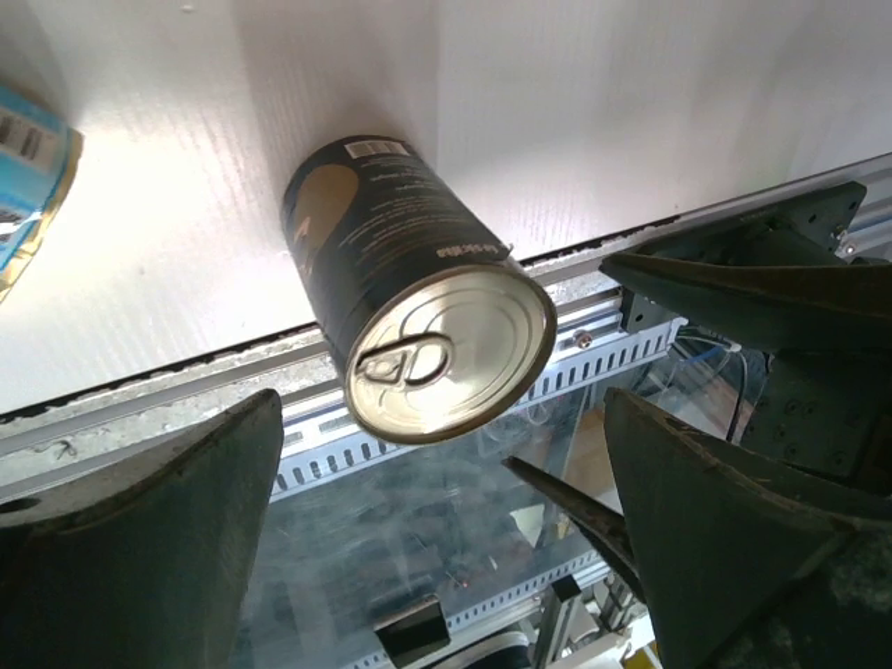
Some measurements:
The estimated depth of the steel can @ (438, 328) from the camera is 16.6 centimeters.
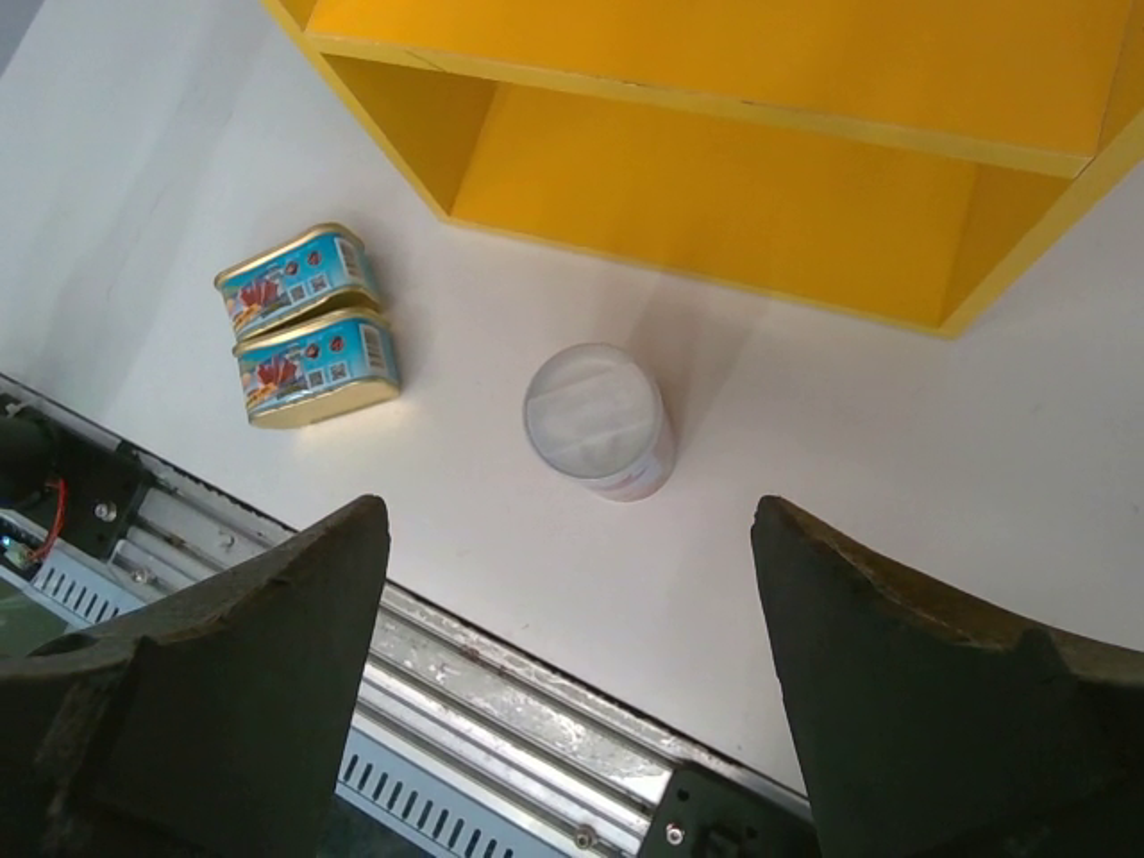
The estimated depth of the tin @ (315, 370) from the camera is 43.6 centimeters.
